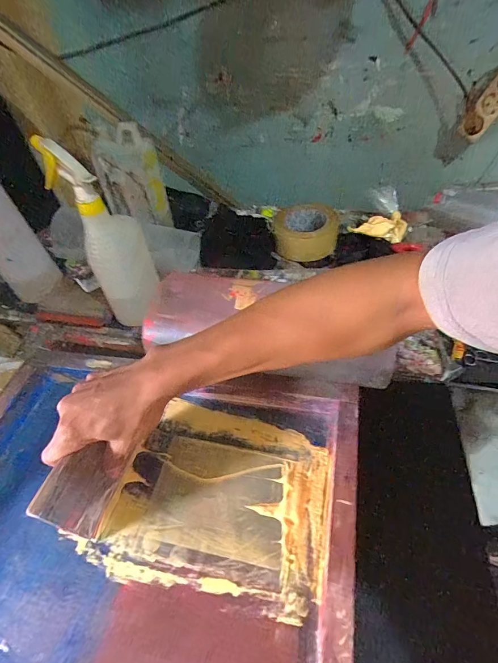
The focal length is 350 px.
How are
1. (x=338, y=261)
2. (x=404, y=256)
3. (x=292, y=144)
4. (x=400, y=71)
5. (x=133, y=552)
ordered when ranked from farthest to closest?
(x=292, y=144) > (x=400, y=71) > (x=338, y=261) > (x=133, y=552) > (x=404, y=256)

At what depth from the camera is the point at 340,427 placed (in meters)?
0.391

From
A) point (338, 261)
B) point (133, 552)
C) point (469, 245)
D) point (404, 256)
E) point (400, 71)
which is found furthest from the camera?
point (400, 71)

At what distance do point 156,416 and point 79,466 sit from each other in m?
0.089

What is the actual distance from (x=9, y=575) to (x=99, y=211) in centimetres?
41.3

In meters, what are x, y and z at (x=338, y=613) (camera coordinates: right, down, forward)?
(0.074, 0.232, 0.286)

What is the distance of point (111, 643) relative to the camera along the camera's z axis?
317 mm

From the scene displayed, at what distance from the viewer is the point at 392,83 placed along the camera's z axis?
0.869 meters

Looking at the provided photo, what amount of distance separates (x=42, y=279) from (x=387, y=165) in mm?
899

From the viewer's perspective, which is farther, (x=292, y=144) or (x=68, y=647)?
(x=292, y=144)

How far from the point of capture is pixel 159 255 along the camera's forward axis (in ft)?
1.984

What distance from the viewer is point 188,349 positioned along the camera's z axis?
1.022ft

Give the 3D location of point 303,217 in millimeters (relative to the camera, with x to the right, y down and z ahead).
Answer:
(104, -219, 669)

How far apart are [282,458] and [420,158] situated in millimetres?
859

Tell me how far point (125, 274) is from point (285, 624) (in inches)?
17.44

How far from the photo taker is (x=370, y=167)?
3.282 feet

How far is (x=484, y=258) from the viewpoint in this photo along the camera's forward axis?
8.63 inches

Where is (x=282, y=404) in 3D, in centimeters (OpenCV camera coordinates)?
(4.3, 9.3, 44.4)

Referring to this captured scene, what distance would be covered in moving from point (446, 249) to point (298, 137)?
0.848 meters

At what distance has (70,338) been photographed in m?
0.596

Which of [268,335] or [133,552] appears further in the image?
[133,552]

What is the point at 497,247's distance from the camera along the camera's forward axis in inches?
8.50

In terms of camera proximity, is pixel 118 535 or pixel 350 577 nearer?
pixel 350 577
